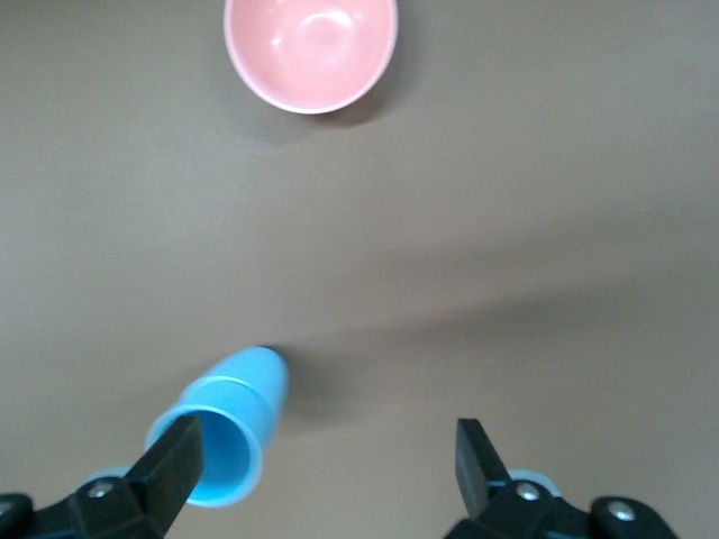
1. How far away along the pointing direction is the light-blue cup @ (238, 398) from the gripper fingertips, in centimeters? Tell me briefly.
Roughly 15.9 cm.
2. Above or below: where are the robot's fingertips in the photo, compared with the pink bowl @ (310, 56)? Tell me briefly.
In the photo, the robot's fingertips are below the pink bowl @ (310, 56).
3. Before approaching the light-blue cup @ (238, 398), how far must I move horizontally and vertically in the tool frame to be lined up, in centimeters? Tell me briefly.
Move the gripper 8.1 cm left and 5.5 cm down.
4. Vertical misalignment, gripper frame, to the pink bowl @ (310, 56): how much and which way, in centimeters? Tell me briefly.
22.3 cm up in the tool frame.
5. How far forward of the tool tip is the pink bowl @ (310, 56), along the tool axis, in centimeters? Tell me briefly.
24.7 cm in the pointing direction.
